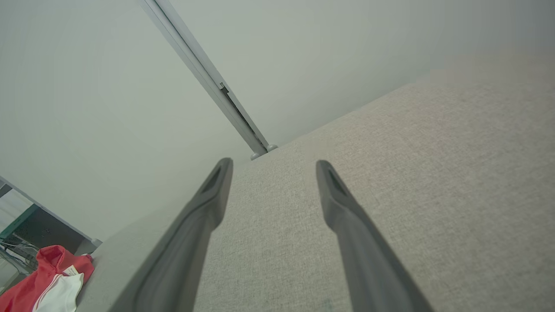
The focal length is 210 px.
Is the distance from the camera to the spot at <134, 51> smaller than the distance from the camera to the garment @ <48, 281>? No
